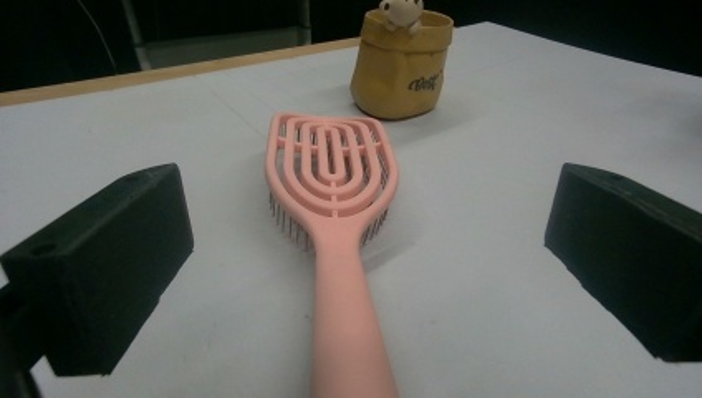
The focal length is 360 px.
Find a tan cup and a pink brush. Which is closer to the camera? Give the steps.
Tan cup: pixel (401, 62), depth: about 28.9 cm
Pink brush: pixel (330, 158), depth: about 21.4 cm
Comparison: 21.4 < 28.9
Answer: pink brush
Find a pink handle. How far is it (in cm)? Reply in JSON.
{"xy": [351, 368], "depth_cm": 10.8}
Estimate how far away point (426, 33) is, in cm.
28.2
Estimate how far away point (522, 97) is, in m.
0.383
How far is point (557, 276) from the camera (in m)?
0.188
